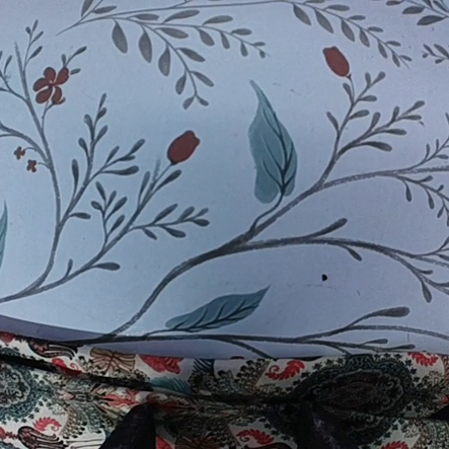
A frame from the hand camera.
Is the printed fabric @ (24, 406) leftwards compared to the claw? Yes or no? Yes
